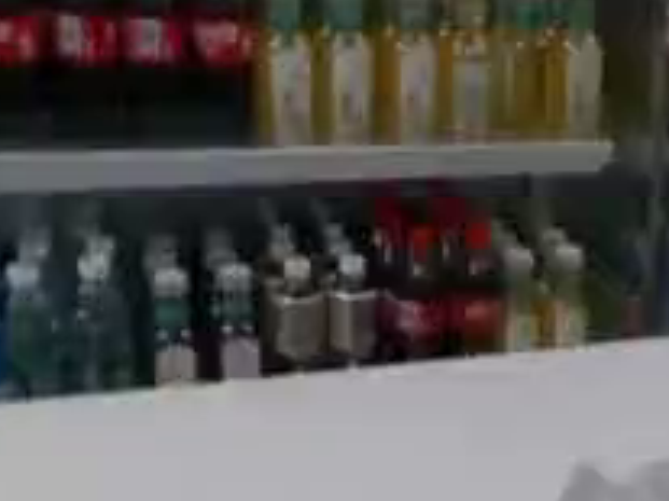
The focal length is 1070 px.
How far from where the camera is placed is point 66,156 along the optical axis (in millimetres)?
1207

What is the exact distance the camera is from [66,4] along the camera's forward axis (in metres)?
1.213

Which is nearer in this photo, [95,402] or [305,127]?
[95,402]

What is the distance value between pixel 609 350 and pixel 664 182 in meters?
0.748

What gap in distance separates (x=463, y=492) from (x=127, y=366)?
3.012 ft

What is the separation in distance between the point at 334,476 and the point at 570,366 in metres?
0.158

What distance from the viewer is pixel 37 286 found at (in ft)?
4.106

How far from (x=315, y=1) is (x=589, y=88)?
34.7cm

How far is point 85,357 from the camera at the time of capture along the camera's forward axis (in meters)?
1.290

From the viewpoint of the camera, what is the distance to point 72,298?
129.3 centimetres

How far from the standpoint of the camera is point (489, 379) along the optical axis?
1.765ft

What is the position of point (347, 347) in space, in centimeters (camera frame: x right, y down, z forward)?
(2.1, 12.0, 133.9)

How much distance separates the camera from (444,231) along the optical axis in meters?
1.379

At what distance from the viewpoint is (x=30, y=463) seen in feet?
1.554

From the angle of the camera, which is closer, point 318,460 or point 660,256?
point 318,460

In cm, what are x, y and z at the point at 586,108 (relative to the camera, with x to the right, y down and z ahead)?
(31.9, -18.0, 133.1)

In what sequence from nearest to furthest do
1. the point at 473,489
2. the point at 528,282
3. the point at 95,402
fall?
the point at 473,489 → the point at 95,402 → the point at 528,282

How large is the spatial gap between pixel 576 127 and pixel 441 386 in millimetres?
876

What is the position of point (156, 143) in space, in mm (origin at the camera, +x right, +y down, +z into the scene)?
(-181, -112, 1234)

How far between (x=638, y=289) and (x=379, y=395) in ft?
2.901

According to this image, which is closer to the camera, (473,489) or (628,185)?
(473,489)

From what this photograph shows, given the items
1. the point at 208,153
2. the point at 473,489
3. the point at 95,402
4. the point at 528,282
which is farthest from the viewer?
the point at 528,282

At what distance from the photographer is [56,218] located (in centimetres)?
143.0
